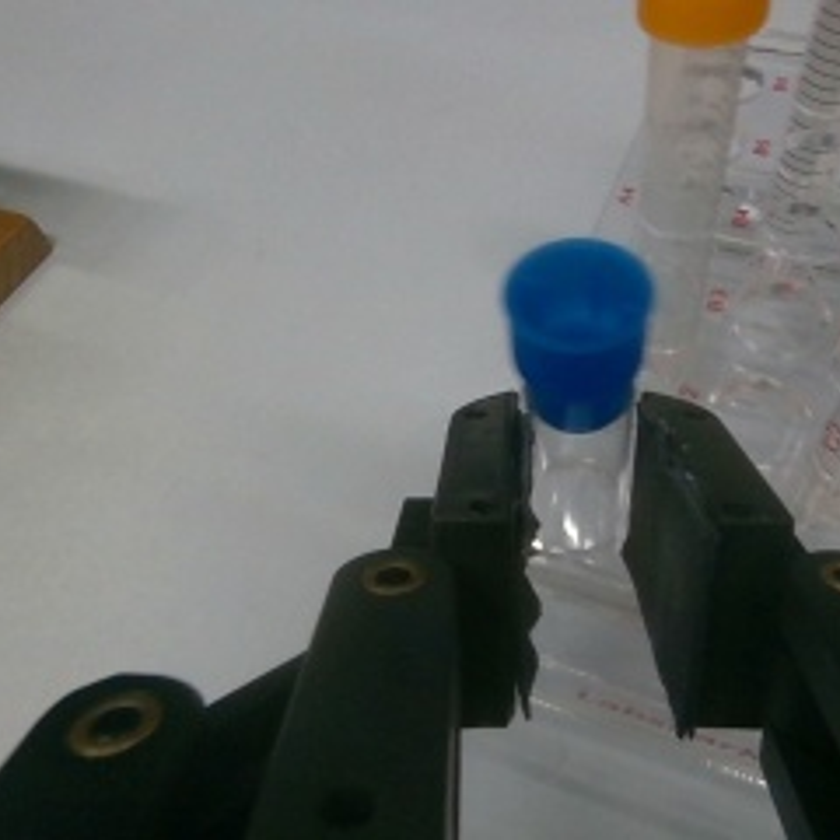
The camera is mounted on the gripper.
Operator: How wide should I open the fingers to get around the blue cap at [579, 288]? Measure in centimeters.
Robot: 1.3cm
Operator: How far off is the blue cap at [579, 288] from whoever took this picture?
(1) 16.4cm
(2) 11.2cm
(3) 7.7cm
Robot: (3) 7.7cm
